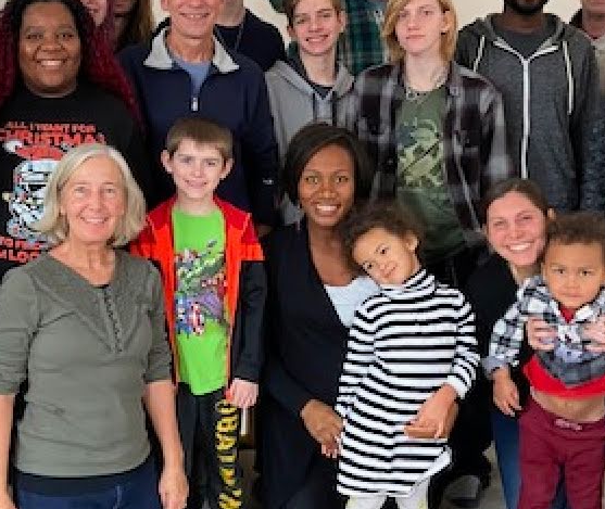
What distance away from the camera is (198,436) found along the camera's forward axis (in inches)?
102

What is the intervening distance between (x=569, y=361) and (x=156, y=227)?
39.0 inches

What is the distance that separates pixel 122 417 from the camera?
227cm

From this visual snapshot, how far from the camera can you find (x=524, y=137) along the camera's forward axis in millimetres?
2850

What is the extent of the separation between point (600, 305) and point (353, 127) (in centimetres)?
78

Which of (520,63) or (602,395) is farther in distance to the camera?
(520,63)

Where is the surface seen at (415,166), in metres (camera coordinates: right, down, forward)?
(0.28, -0.22, 2.68)

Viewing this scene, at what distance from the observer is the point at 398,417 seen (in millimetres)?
2383

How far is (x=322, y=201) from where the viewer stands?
252cm

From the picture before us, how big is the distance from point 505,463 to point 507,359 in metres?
0.29

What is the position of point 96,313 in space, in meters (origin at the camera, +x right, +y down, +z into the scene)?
(-0.44, 0.12, 2.23)

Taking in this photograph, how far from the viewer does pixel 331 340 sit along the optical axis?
260 cm

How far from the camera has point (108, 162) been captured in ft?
7.25

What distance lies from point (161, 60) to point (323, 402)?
37.0 inches

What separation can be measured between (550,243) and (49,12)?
4.08ft

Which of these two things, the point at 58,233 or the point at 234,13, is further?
the point at 234,13

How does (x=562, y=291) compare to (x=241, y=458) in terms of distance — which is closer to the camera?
(x=562, y=291)

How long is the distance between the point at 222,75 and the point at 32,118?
50 centimetres

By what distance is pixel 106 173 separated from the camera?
7.22 ft

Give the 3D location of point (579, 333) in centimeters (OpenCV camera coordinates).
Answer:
(62, 18, 237)

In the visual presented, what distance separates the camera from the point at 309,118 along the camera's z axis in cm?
283
